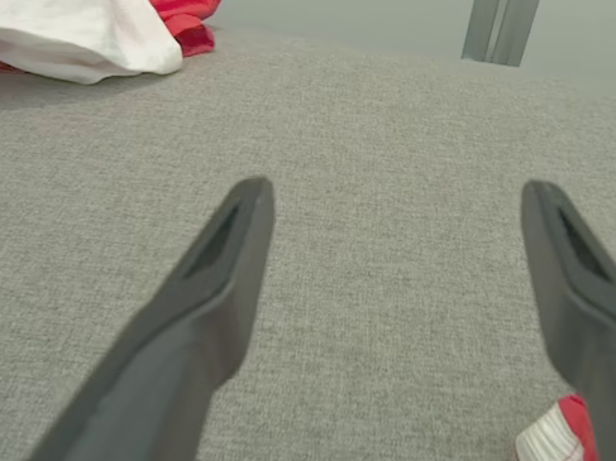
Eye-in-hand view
Quick one: depth of pixel (440, 52)? Roughly is fine. -> Approximately 30 in.
Along the viewing direction, how far away is pixel (385, 260)? Roughly is fine. -> Approximately 10 in.
Estimate the distance between the camera and pixel (402, 35). Roughly is fine. -> Approximately 30 in.
Need to know the nearer one: pixel (315, 310) or pixel (299, 137). -> Pixel (315, 310).
Need depth of pixel (405, 193) from the camera. Roughly is fine. -> Approximately 12 in.
What distance is pixel (43, 187) from the camera at? Roughly is fine. -> Approximately 11 in.
How far are pixel (43, 187) and pixel (440, 52) from each other? Roughly is fine. -> Approximately 24 in.
Find the distance between pixel (299, 137) and pixel (402, 35). Roughly is fine. -> Approximately 19 in.
